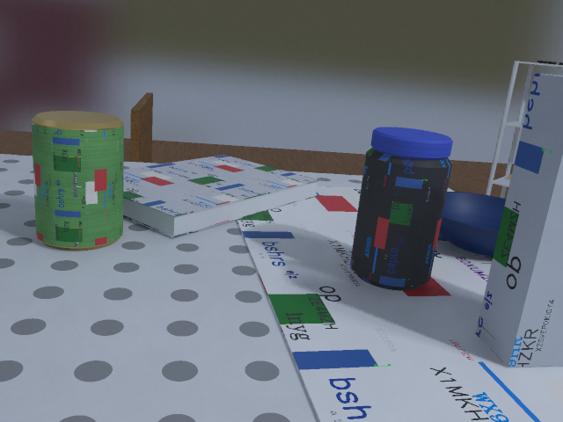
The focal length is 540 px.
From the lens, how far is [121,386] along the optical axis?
0.966 feet

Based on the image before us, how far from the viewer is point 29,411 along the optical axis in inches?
10.57

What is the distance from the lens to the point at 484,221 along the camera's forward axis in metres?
0.62

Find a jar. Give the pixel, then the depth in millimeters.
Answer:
[401,207], 416 millimeters

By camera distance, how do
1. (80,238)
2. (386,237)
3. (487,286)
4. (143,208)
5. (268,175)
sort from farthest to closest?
(268,175)
(143,208)
(80,238)
(386,237)
(487,286)

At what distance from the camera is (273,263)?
47.2cm

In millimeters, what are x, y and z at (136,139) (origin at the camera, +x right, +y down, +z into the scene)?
(-754, -374, 2810)

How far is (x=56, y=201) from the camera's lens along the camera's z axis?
445mm

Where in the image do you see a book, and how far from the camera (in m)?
[208, 192], 0.586 m

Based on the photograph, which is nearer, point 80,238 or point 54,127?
point 54,127

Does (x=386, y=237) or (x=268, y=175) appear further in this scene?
(x=268, y=175)

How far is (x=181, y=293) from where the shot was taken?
0.41 metres

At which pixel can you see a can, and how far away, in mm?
(77, 178), 440 mm

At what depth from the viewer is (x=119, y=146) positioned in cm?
46.1

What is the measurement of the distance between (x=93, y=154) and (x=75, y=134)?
22mm

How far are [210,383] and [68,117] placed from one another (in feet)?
0.88

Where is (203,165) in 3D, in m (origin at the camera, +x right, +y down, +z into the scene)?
(-0.102, -0.059, 0.705)

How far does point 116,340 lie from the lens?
0.34 m

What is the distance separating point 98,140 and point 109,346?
7.24 inches

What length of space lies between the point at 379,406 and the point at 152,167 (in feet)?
1.51
